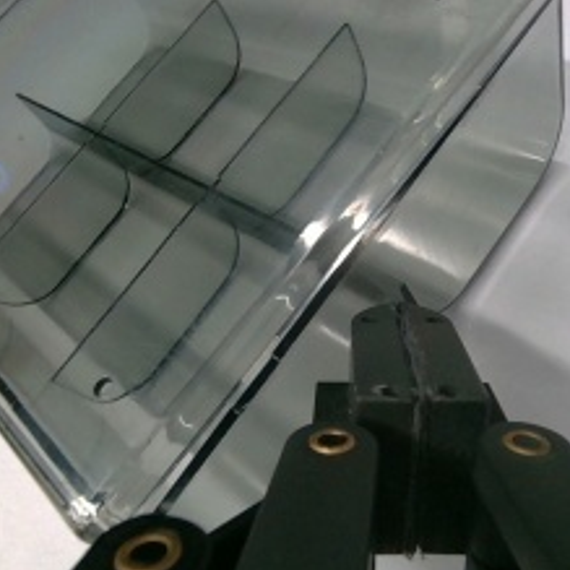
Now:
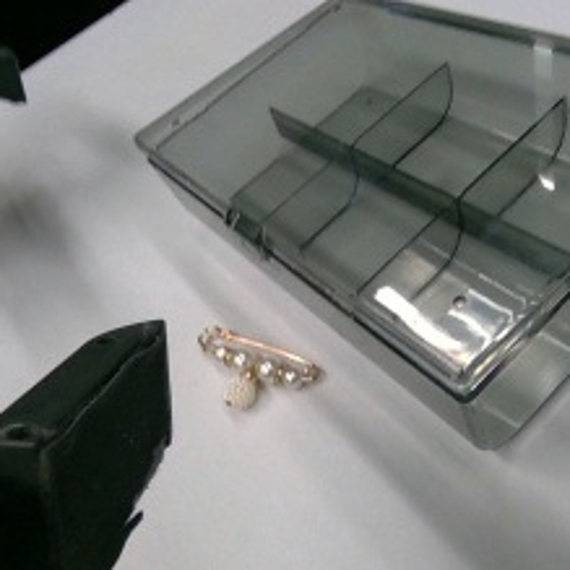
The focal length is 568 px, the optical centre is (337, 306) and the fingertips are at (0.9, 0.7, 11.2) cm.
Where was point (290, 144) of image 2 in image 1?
[55, 131]
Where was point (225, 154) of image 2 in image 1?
out of view
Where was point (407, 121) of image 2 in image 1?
[192, 80]
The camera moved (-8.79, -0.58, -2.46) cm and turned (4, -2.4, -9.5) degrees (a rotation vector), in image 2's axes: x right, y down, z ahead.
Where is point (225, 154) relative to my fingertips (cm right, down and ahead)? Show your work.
Same point in image 1: out of view, so can't triangulate
Depth by eye ≈ 26.4 cm
Right of the camera = (x - centre x) · depth / focal length = (225 - 337) · 26.4 / 568 = -5.2 cm
Down from the camera = (y - centre y) · depth / focal length = (154 - 306) · 26.4 / 568 = -7.1 cm
From the fingertips = (right, down, depth) - fingertips = (-5.2, -7.1, 26.4) - (0.9, 0.7, 11.2) = (-6.1, -7.8, 15.2) cm
Would the fingertips close on that exact spot? no
